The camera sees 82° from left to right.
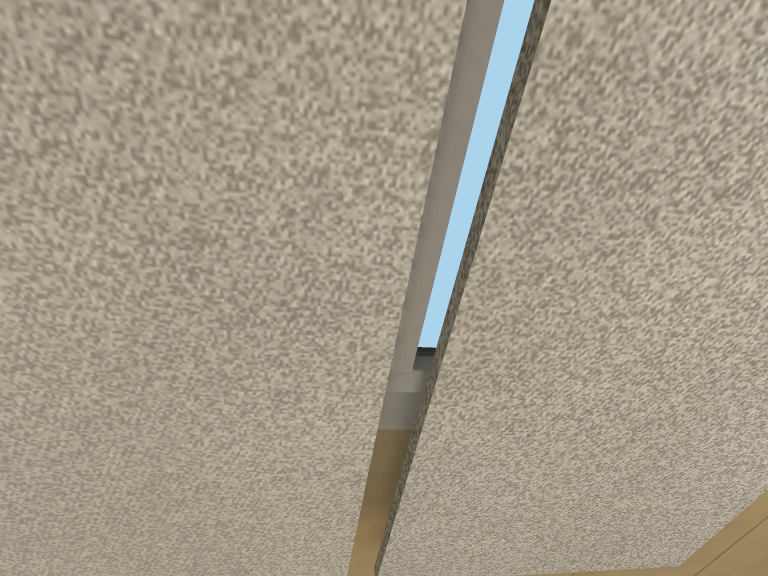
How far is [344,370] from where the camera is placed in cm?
33.9

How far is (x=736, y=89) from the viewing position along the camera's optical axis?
0.242 meters

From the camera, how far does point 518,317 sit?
1.068 feet

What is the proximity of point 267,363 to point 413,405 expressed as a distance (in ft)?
0.773

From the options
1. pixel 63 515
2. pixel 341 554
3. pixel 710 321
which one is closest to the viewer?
pixel 710 321

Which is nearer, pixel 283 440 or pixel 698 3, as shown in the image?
pixel 698 3

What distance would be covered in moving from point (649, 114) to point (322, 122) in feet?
0.589

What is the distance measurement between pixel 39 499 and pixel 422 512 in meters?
0.363

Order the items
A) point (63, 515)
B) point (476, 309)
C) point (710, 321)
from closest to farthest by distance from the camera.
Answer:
point (476, 309) < point (710, 321) < point (63, 515)

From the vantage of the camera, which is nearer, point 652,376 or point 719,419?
point 652,376

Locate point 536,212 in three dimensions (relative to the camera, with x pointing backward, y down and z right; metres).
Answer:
(-0.275, -0.047, 0.094)

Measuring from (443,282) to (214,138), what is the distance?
8.58 inches

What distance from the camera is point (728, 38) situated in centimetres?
22.6

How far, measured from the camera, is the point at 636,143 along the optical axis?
0.255 metres

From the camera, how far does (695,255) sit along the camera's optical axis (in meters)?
0.308

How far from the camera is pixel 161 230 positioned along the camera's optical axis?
0.256m

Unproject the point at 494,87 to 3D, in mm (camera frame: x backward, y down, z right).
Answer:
(-291, -131, 72)

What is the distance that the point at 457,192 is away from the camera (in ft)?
1.091

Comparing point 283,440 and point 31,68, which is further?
point 283,440

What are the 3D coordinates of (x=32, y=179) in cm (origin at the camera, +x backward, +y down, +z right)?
(-23.2, -5.7, -18.4)

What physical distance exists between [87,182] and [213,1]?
0.379 ft

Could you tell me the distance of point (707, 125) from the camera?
0.829ft

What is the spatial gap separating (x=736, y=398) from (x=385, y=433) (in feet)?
1.174
